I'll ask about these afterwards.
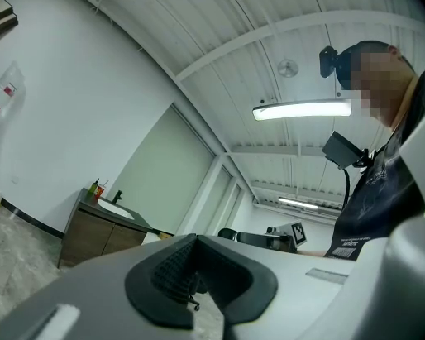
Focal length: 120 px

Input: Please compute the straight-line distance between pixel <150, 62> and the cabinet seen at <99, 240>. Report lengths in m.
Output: 2.37
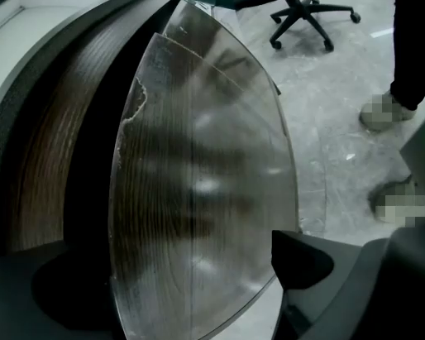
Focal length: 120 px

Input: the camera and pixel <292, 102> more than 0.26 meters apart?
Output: Yes
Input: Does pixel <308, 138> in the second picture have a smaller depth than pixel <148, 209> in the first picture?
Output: Yes
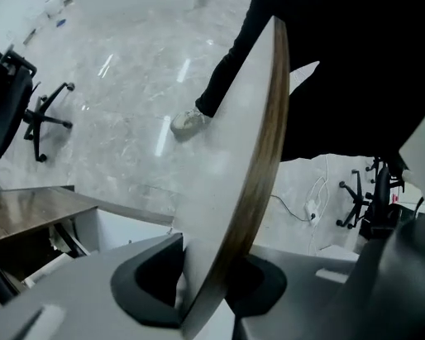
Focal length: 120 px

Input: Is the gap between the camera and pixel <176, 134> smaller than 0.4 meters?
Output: No
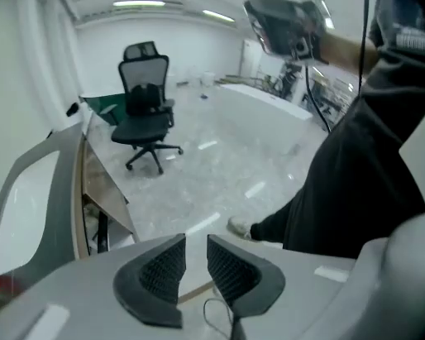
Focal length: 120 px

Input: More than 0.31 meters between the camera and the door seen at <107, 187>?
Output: Yes
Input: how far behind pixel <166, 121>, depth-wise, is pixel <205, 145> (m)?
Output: 0.57
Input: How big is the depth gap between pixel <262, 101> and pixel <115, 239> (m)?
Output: 1.06
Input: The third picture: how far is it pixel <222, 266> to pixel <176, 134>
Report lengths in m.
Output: 0.68
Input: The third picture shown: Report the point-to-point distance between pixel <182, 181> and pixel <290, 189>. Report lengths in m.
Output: 0.71
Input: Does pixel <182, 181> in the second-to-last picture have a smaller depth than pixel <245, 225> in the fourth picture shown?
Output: Yes
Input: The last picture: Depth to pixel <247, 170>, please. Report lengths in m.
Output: 1.43
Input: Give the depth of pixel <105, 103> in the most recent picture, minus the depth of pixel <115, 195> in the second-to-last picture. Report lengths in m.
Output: 0.76
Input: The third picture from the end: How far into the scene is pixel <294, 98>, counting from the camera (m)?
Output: 0.61
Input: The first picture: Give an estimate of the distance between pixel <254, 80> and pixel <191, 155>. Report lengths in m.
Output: 1.65
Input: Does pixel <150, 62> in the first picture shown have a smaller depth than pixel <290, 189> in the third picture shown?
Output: No
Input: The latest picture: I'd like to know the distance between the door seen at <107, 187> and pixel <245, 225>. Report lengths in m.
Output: 0.93
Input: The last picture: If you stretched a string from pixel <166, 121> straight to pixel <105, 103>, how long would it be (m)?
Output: 1.32
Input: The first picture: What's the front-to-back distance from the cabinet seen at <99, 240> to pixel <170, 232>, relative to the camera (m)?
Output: 1.39
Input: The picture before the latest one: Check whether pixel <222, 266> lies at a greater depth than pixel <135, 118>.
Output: No
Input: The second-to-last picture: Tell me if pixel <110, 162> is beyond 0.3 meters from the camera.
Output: Yes
